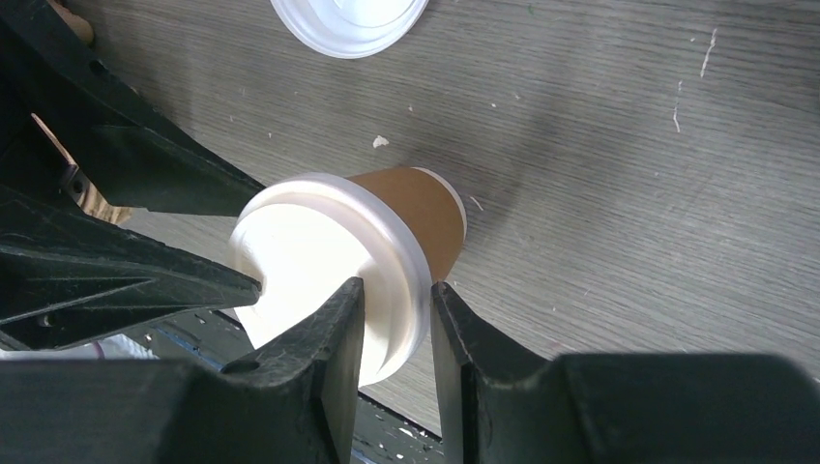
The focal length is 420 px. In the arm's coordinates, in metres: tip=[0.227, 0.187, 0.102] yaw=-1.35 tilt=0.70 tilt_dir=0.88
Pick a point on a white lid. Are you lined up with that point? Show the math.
White lid: pixel (345, 28)
Where the gripper would land, going straight down: (396, 287)
Gap right in the picture ≈ -0.071 m
Gap up in the picture ≈ 0.097 m
Picture right, in the arm's axes = (cos(yaw), sin(yaw)) = (cos(-1.35), sin(-1.35)) = (0.219, -0.976)
Picture up, in the arm's axes = (-sin(yaw), cos(yaw)) = (0.976, 0.219)
Move = gap right · picture right + gap up · picture up = -0.071 · (0.219, -0.976) + 0.097 · (0.976, 0.219) = (0.079, 0.091) m
New position = tip + move = (0.227, 0.187) + (0.079, 0.091) = (0.306, 0.278) m
Length of the move = √(0.079² + 0.091²) = 0.121 m
Lined up (within 0.02 m)? 0.121 ≥ 0.02, so no
